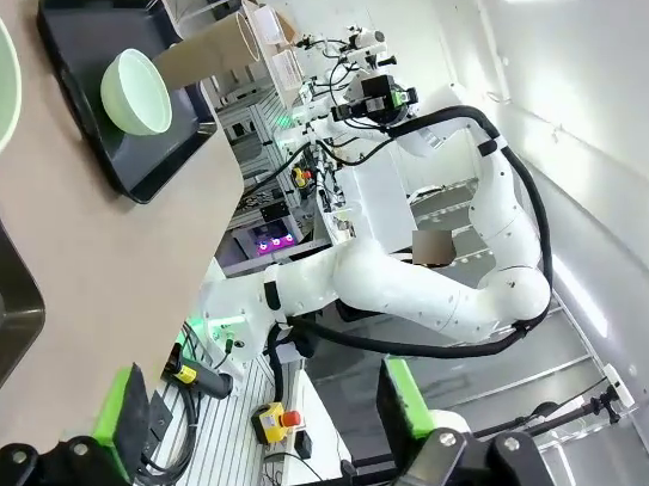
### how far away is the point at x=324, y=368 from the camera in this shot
395.0 cm

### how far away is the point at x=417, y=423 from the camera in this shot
10.4 cm

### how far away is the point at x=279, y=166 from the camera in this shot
224.3 cm

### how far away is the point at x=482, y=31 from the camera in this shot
326.5 cm

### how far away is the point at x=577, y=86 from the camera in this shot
223.7 cm

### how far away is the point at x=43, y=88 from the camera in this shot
35.5 cm

